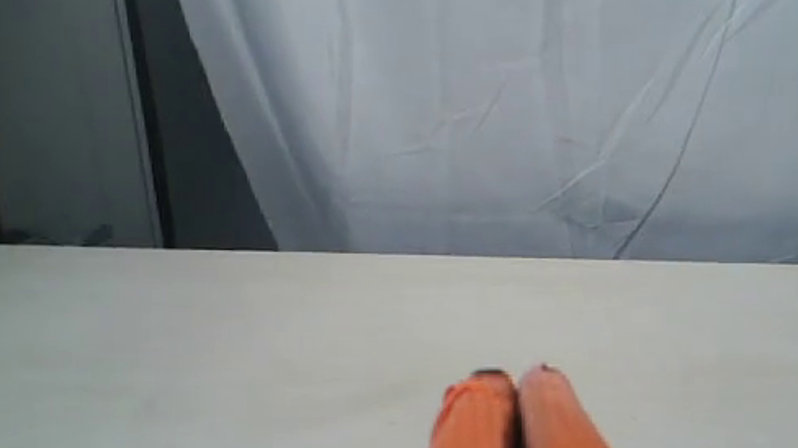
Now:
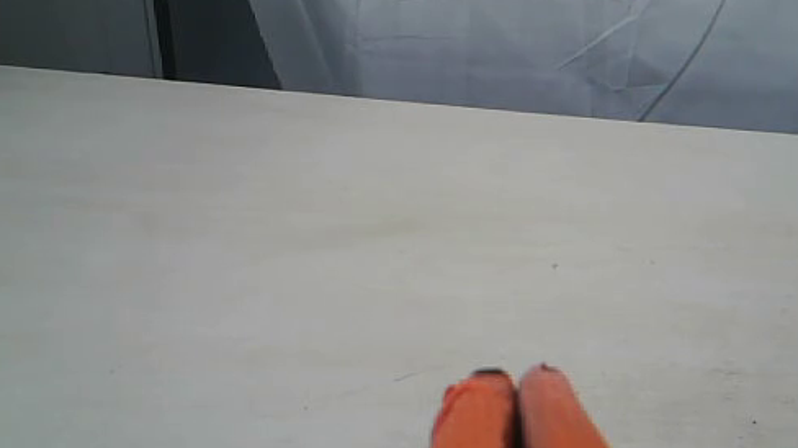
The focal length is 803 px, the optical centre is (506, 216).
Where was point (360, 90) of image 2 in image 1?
[350, 242]
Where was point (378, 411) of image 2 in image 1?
out of view
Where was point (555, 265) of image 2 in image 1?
hidden
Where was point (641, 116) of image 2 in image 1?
[618, 251]
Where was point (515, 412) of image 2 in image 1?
on the gripper
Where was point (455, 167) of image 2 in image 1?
[439, 326]
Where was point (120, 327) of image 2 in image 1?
out of view
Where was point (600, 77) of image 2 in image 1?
[577, 217]
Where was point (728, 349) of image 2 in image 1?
out of view
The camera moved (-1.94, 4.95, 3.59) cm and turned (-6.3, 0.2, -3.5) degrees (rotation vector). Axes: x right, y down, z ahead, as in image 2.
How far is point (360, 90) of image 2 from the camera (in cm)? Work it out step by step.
Same point in image 1: (350, 242)
Lens distortion: small
Corrected for the turn = (350, 242) rotated by (6.3, -0.2, 3.5) degrees = (348, 144)
Shift in y = 144 - 90 = 54 px
Pixels from centre = 144 - 216 = -72 px
Depth = (focal length * move down - pixels from centre * move ahead) / shift = (803 * 4.95 - (-72) * 3.59) / 54 = (3974.85 - (-258.48)) / 54 = 4233.33 / 54 = 78.4 cm
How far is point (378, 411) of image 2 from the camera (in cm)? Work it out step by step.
Same point in image 1: out of view, so can't triangulate
Depth by eye ~ 37.7 cm
